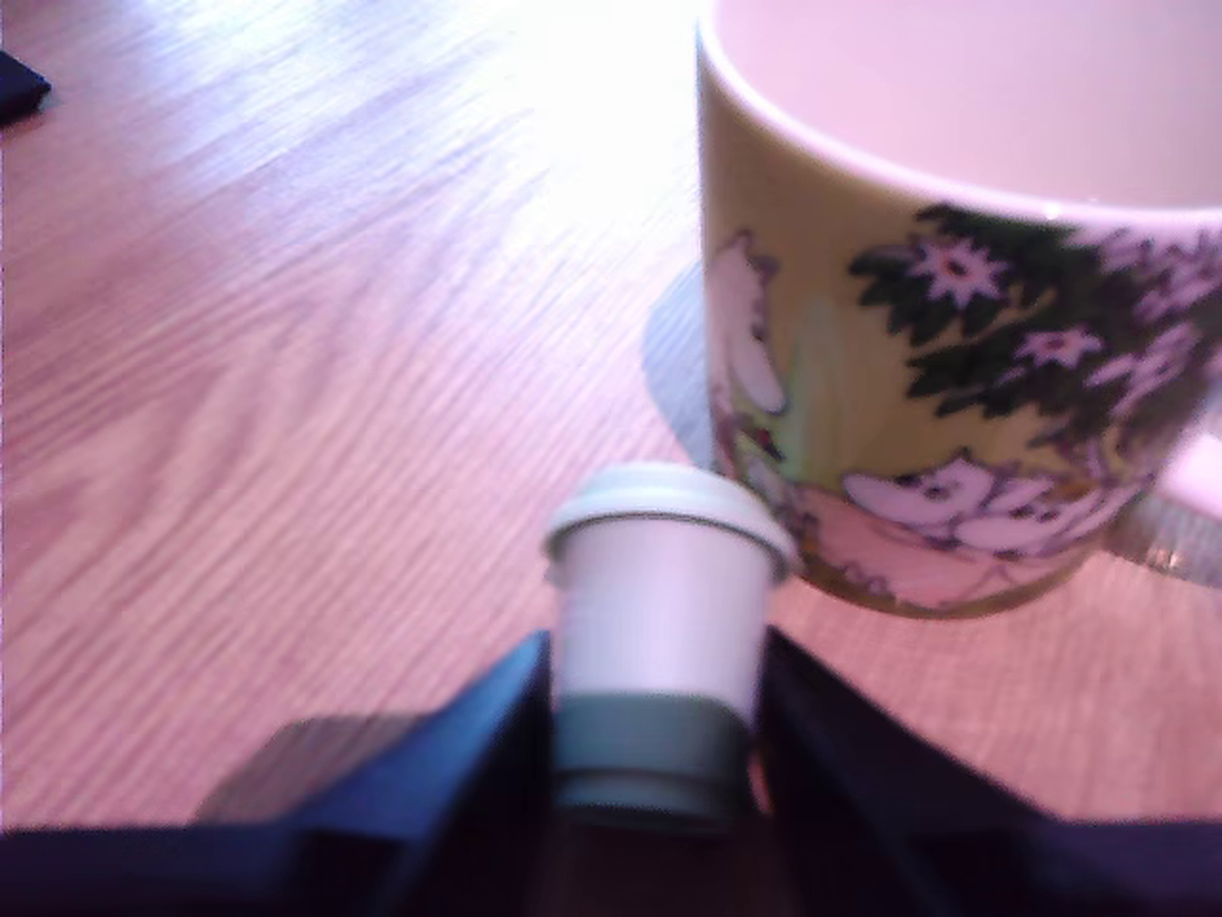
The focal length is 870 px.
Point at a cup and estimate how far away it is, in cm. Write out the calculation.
Location: (669, 554)
Edge pixels: (625, 824), (685, 467)
Size in pixels = √((685 - 625)² + (824 - 467)²) = 362 px
Physical size ≈ 4.3 cm
Distance = focal length × physical size / size in pixels = 870 × 4.3 / 362 = 10.3 cm
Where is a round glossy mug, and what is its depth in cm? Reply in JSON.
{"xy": [965, 195], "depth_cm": 8.0}
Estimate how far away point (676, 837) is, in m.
0.121
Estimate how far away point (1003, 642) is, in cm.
13.7
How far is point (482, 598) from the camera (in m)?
0.147
